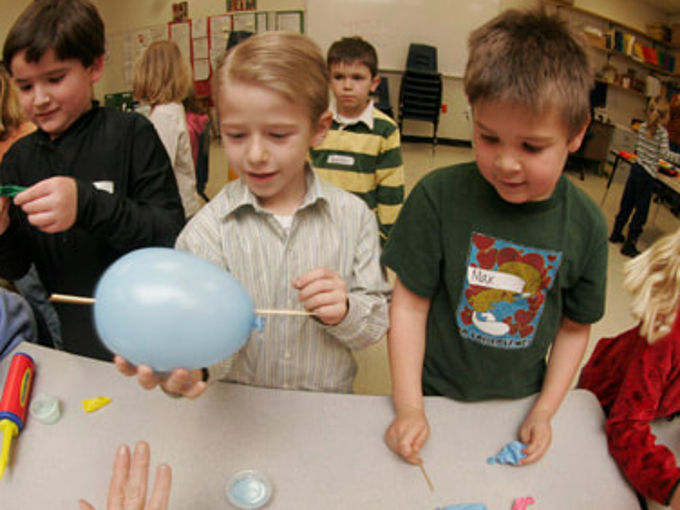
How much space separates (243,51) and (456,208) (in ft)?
1.65

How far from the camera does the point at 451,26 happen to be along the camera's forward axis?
36.5 inches

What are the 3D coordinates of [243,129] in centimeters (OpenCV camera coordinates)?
(-17, -22, 85)

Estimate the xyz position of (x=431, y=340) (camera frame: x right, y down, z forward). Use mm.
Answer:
(208, 198, 1137)

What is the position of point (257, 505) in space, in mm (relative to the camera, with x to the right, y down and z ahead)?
(-151, 455, 881)

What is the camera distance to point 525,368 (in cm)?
110

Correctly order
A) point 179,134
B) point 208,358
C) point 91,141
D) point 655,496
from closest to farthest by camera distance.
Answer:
point 208,358 → point 655,496 → point 91,141 → point 179,134

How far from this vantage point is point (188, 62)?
101cm

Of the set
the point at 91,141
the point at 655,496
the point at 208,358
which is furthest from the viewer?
the point at 91,141

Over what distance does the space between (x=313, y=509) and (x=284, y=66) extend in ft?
2.61

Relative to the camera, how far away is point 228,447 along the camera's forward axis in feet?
3.25

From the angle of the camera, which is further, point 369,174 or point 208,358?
point 369,174

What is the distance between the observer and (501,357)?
3.52 feet

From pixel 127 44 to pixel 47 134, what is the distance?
0.27 meters

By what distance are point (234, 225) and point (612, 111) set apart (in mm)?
751

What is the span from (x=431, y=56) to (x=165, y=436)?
99 cm

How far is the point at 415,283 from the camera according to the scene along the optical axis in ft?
3.41

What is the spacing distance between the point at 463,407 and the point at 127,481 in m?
0.70

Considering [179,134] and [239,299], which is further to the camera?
[179,134]

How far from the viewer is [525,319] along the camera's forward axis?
102 cm

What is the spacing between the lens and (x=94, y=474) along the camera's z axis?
3.05 ft

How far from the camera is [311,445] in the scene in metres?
1.00

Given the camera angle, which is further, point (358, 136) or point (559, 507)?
point (358, 136)
